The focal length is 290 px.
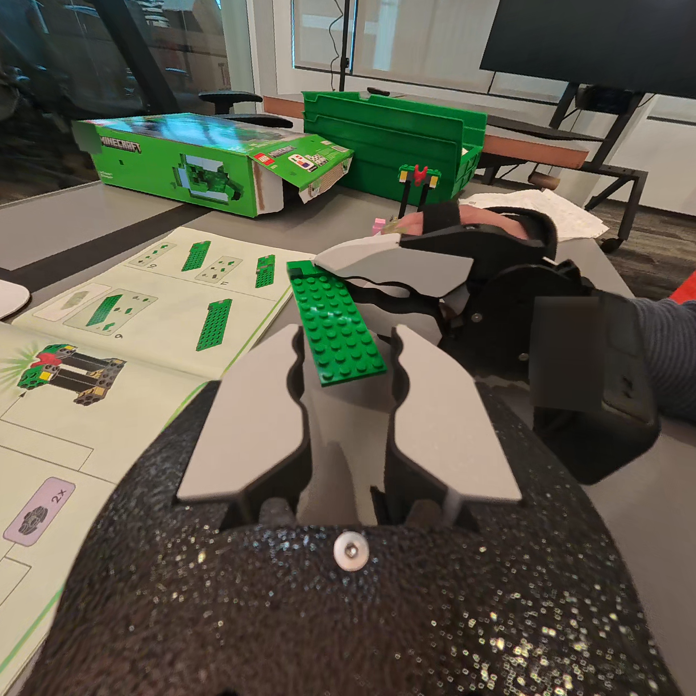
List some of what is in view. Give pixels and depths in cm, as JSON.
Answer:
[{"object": "green set box", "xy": [181, 165], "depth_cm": 38.8}, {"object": "open instruction book", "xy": [143, 320], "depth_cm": 23.7}, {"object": "green plate", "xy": [333, 322], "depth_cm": 15.6}, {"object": "grey table", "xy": [94, 218], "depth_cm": 36.0}]

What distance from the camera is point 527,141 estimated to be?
603 millimetres

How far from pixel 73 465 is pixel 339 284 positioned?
16.9cm

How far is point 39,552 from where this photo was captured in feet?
0.416

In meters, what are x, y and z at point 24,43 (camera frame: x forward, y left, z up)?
(2.267, 2.515, 2.363)

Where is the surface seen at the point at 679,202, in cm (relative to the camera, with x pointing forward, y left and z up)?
(305.9, -347.0, 152.5)

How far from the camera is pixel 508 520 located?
5.8cm

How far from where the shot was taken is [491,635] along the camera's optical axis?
0.041 metres

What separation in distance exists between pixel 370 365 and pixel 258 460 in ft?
0.257

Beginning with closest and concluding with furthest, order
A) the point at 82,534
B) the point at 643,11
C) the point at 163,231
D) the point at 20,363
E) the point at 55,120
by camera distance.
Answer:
the point at 82,534 < the point at 20,363 < the point at 163,231 < the point at 643,11 < the point at 55,120

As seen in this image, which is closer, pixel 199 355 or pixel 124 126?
pixel 199 355

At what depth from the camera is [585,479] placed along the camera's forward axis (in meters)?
0.114

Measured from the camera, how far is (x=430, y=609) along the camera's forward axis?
0.142 feet

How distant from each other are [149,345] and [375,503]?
7.63 inches

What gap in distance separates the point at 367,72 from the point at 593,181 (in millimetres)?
2689

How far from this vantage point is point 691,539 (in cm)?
16.2

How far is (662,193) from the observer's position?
3057 millimetres

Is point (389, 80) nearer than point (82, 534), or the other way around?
point (82, 534)
